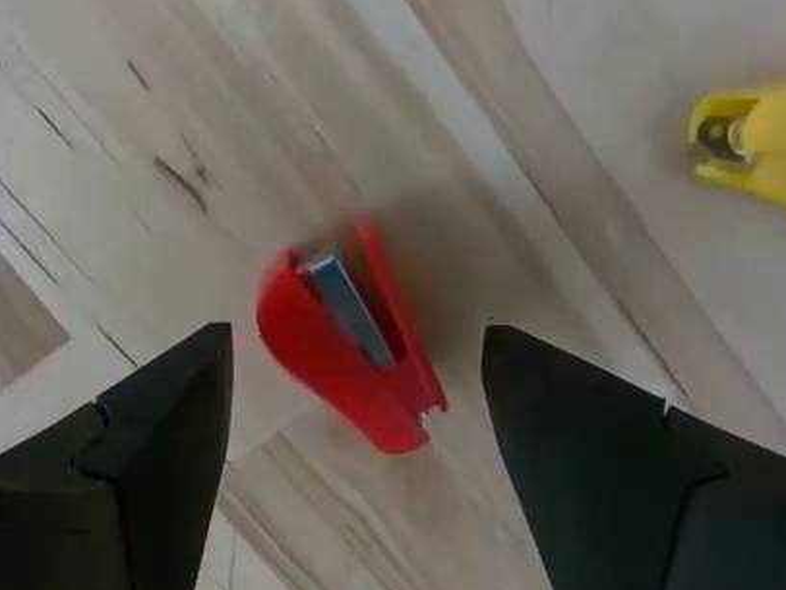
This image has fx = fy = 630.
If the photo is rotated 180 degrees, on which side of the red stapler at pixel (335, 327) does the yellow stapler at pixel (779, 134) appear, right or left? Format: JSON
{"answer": "left"}
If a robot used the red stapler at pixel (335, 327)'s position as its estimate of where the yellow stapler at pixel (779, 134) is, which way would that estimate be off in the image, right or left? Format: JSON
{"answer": "left"}
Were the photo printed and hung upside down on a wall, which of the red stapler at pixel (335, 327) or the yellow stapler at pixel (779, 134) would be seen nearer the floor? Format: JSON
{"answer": "the yellow stapler"}
